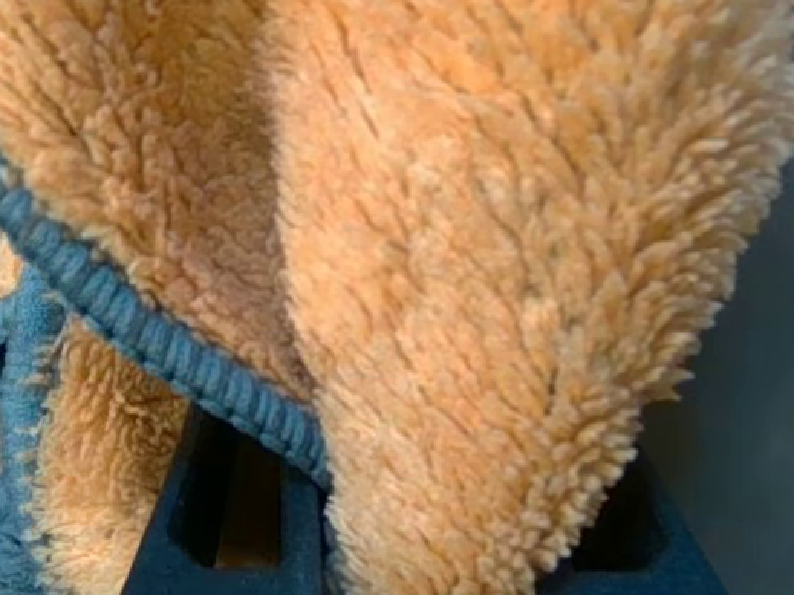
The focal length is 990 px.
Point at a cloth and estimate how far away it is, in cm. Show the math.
Location: (393, 173)
Endpoints: (8, 237), (751, 237)
Span in pixels = 751 − 8 = 743 px
Physical span ≈ 5.4 cm
Depth = focal length × physical span / span in pixels = 990 × 5.4 / 743 = 7.2 cm
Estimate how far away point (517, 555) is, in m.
0.07
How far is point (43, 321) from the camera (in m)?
0.10
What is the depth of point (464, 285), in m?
0.07
